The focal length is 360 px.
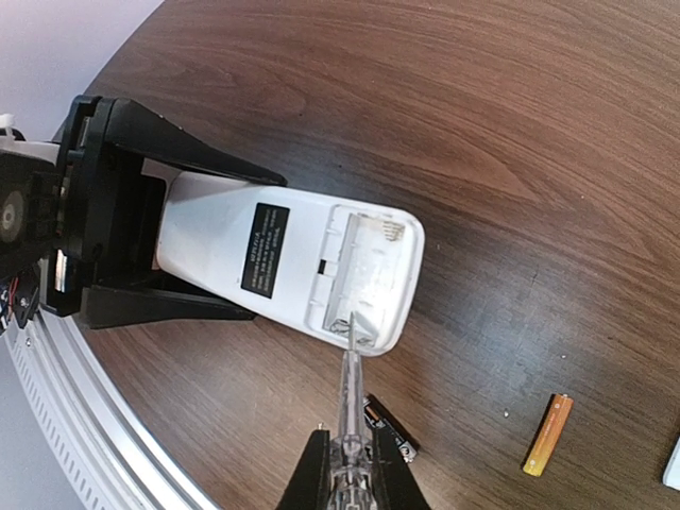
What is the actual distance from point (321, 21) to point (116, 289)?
29.8 centimetres

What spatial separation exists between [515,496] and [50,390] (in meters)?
0.399

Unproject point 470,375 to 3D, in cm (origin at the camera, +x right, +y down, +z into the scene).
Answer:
(6.5, 6.4, 17.2)

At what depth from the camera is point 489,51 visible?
23.2 centimetres

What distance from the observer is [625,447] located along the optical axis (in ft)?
0.434

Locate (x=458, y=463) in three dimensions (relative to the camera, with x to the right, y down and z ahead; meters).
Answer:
(0.059, 0.109, 0.159)

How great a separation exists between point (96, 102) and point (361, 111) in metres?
0.175

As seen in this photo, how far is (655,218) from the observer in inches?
6.39

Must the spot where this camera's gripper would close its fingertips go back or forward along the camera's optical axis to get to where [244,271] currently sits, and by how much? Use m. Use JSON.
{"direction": "forward", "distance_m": 0.053}

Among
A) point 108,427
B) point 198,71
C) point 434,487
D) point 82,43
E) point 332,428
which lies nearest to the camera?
point 434,487

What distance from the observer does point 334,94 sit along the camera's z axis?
25.7 cm

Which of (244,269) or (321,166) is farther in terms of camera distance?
(321,166)

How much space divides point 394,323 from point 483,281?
0.275ft

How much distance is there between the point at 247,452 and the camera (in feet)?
0.628

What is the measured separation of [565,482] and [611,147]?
20.3cm

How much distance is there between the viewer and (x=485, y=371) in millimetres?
171

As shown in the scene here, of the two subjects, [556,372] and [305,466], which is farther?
[556,372]

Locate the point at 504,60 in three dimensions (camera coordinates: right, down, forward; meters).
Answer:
(0.119, -0.144, 0.226)

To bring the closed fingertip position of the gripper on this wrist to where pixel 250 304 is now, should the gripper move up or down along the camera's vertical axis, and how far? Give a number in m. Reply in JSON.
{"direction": "up", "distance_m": 0.033}

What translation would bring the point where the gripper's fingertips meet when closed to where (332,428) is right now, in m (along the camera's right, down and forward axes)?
(-0.009, 0.042, 0.091)

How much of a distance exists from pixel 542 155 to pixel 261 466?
0.839 ft

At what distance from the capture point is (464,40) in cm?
24.1

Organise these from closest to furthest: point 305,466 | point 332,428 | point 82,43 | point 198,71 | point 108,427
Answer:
point 305,466 → point 332,428 → point 108,427 → point 198,71 → point 82,43

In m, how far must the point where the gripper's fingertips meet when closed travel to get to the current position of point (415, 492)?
0.034

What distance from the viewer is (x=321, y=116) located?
9.97 inches

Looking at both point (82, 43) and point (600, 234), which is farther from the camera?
point (82, 43)

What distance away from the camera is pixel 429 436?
168 millimetres
